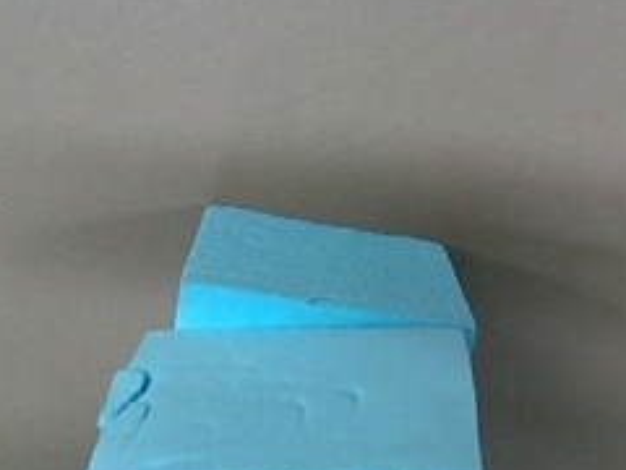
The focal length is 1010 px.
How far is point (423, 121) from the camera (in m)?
0.25
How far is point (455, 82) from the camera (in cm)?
24.6
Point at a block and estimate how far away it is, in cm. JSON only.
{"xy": [262, 270], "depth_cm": 20.8}
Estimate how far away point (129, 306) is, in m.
0.25
